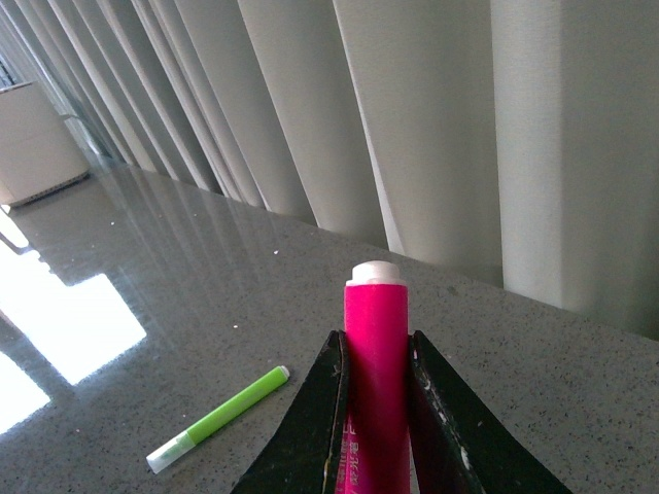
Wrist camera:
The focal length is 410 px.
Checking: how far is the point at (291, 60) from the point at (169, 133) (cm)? Around 51.2 cm
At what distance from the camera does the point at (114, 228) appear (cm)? Around 87.6 cm
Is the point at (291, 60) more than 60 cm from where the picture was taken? No
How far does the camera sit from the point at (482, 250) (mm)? Around 447 mm
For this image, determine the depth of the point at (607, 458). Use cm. Around 25.5 cm
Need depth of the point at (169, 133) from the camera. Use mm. Around 862 mm
